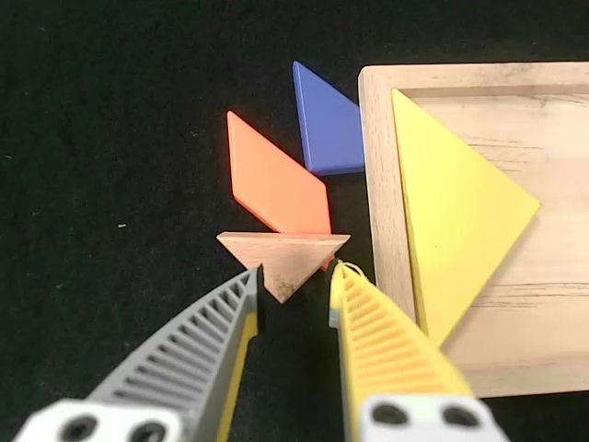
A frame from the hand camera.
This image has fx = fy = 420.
What's the straight distance from the blue triangle @ <327, 124> over to the orange parallelogram @ <277, 184>, in millimeters? Roughly is fine. 32
What is the distance between the camera and the blue triangle @ <327, 124>, in millimeters? Roughly is fine. 165
Report the depth value at the square wooden tray @ <377, 184>. (Unit: millimeters) Roughly is fine. 157
What's the z-distance of the surface at <389, 203> from the camera, in millimeters? Roughly is fine. 155
What's the distance to the surface at <267, 64> from the camera position, in millimeters? Roughly is fine. 177
Let me know the depth of the orange parallelogram @ <277, 184>. (Unit: millimeters) Roughly is fine. 158
